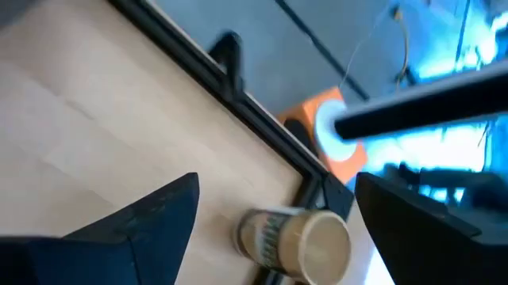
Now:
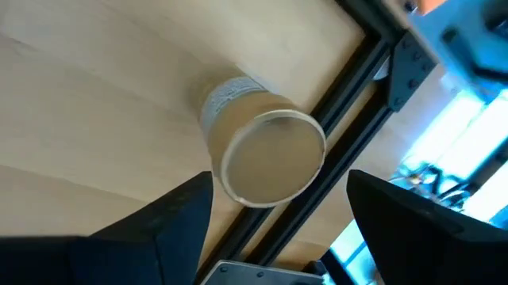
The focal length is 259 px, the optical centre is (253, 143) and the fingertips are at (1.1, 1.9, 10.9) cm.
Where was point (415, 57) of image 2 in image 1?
[339, 191]
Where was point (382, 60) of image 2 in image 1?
[318, 192]
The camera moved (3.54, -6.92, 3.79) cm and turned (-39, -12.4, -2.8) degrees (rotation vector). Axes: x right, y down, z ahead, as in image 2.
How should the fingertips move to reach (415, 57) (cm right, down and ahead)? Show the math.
Same point in image 1: (339, 191)
Lens distortion: small
Corrected for the turn = (339, 191) rotated by (39, 12.4, 2.8) degrees = (426, 4)
Parallax in y = 4 - 57 = -53 px
Pixels from centre = 4 - 143 = -139 px
Depth = (focal length · move down - pixels from centre · move ahead) / parallax = (259 · (-6.92) - (-139) · 3.79) / (-53) = (-1792.28 - (-526.81)) / (-53) = -1265.47 / (-53) = 23.9 cm
Right of the camera ≈ 15.2 cm
Down from the camera ≈ -8.0 cm
Offset = (right, down, depth) - fingertips = (15.2, -8.0, 23.9) - (1.1, 1.9, 10.9) = (14.1, -9.9, 13.0) cm
Would closing now pinch that exact spot? no
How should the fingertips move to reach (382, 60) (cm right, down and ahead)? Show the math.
Same point in image 1: (318, 192)
Lens distortion: small
Corrected for the turn = (318, 192) rotated by (39, 12.4, 2.8) degrees = (398, 5)
Parallax in y = 5 - 60 = -55 px
Pixels from centre = 5 - 143 = -138 px
Depth = (focal length · move down - pixels from centre · move ahead) / parallax = (259 · (-6.92) - (-138) · 3.79) / (-55) = (-1792.28 - (-523.02)) / (-55) = -1269.26 / (-55) = 23.1 cm
Right of the camera = (x - centre x) · depth / focal length = (382 - 253) · 23.1 / 259 = 11.5 cm
Down from the camera = (y - centre y) · depth / focal length = (60 - 143) · 23.1 / 259 = -7.4 cm
Offset = (right, down, depth) - fingertips = (11.5, -7.4, 23.1) - (1.1, 1.9, 10.9) = (10.4, -9.3, 12.2) cm
Would closing now pinch that exact spot? no
